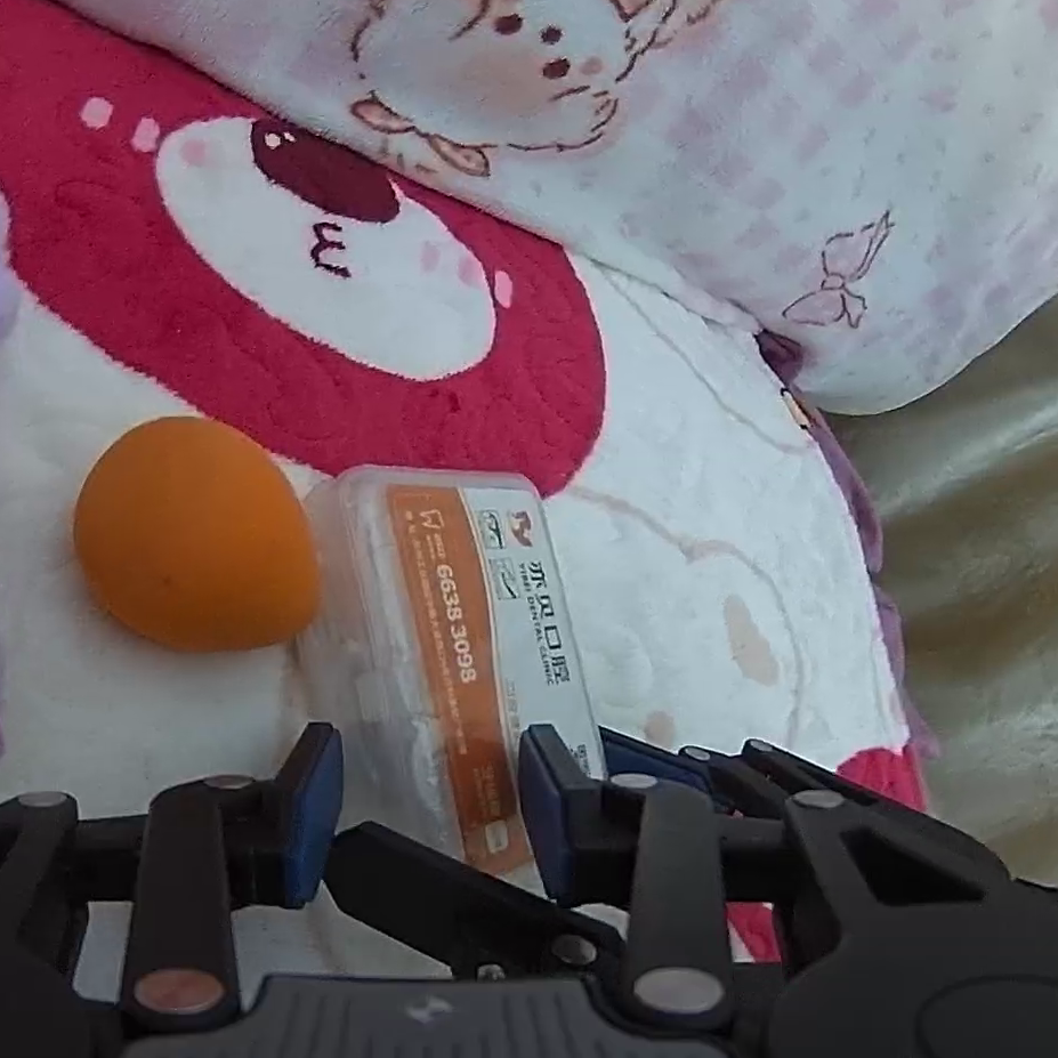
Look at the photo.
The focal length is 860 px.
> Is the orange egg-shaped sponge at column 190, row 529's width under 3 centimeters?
No
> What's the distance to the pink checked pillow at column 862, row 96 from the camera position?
I'd say 26.1 centimeters.
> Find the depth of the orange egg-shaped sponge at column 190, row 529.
That's 13.9 centimeters.
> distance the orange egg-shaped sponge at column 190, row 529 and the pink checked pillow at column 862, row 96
About 29.4 centimeters.
